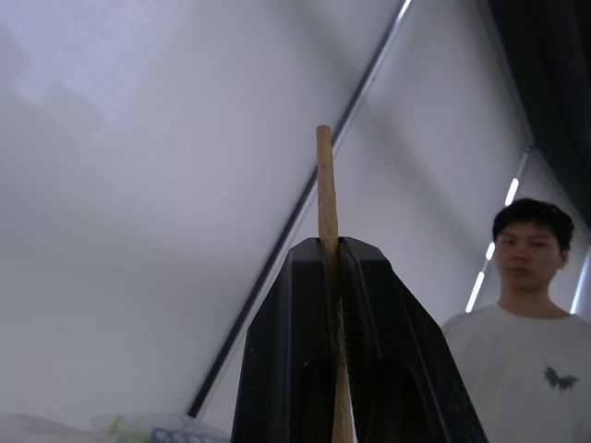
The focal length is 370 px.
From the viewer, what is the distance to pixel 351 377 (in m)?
0.071

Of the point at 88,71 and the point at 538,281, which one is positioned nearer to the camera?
the point at 88,71

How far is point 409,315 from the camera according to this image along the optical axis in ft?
0.223

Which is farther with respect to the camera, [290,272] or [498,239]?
[498,239]

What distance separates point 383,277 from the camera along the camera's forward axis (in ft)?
0.239

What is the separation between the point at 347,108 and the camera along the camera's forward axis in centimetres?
102.5

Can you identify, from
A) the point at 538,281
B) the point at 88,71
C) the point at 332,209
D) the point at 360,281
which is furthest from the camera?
the point at 538,281

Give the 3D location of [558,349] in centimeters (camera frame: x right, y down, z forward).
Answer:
(62.6, 30.2, 85.5)

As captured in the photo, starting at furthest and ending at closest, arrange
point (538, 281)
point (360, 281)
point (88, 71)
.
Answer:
point (538, 281) → point (88, 71) → point (360, 281)

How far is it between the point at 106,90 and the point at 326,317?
2.438 ft

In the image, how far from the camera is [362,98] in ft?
3.410

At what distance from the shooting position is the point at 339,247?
0.306 ft

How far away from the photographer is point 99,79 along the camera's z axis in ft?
2.146

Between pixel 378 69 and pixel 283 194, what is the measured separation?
0.477 metres

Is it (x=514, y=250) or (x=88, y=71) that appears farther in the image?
(x=514, y=250)

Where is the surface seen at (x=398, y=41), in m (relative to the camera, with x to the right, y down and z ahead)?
(0.314, -0.548, 1.096)

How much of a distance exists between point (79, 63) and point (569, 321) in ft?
3.893

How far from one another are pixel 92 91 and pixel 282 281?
2.376 ft

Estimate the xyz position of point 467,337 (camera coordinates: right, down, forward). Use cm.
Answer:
(44.0, 29.2, 92.0)

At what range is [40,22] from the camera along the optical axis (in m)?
0.585

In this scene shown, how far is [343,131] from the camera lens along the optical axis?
1017mm

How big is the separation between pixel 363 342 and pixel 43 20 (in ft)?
2.480
